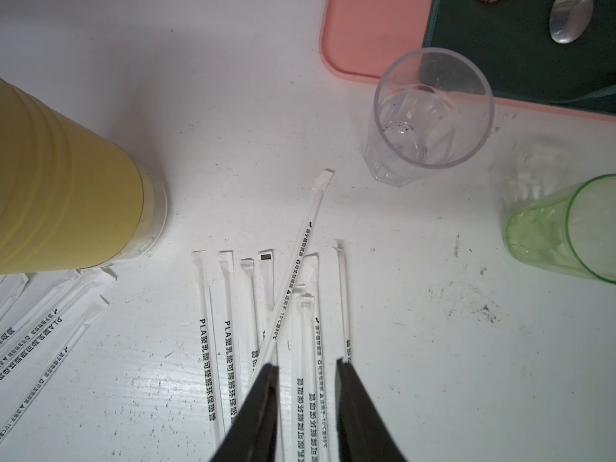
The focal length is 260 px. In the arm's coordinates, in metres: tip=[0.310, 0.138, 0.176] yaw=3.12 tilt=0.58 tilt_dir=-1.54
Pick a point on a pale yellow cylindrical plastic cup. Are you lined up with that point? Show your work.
Pale yellow cylindrical plastic cup: pixel (45, 198)
Where the gripper would land: (310, 303)
Offset right in the image ≈ -0.148 m
Offset up in the image ≈ 0.069 m
Image right, in the arm's axes = (cos(yaw), sin(yaw)) = (cos(3.12), sin(3.12)) = (-1.000, 0.022)
Image up, in the arm's axes = (-sin(yaw), cos(yaw)) = (-0.022, -1.000)
Move = offset right × image right + offset up × image up = -0.148 × (-1.000, 0.022) + 0.069 × (-0.022, -1.000) = (0.146, -0.072) m
New position = tip + move = (0.310, 0.138) + (0.146, -0.072) = (0.456, 0.066) m
Distance to move = √(0.146² + (-0.072)²) = 0.163 m
Lined up (within 0.02 m)? 0.163 ≥ 0.02, so no
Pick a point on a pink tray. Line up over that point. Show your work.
Pink tray: pixel (370, 31)
Where the gripper would land: (310, 303)
Offset right in the image ≈ 0.063 m
Offset up in the image ≈ 0.271 m
Image right, in the arm's axes = (cos(yaw), sin(yaw)) = (cos(3.12), sin(3.12)) = (-1.000, 0.022)
Image up, in the arm's axes = (-sin(yaw), cos(yaw)) = (-0.022, -1.000)
Move = offset right × image right + offset up × image up = 0.063 × (-1.000, 0.022) + 0.271 × (-0.022, -1.000) = (-0.069, -0.270) m
New position = tip + move = (0.310, 0.138) + (-0.069, -0.270) = (0.241, -0.132) m
Distance to move = √((-0.069)² + (-0.270)²) = 0.279 m
Already lined up (within 0.02 m)? 0.279 ≥ 0.02, so no
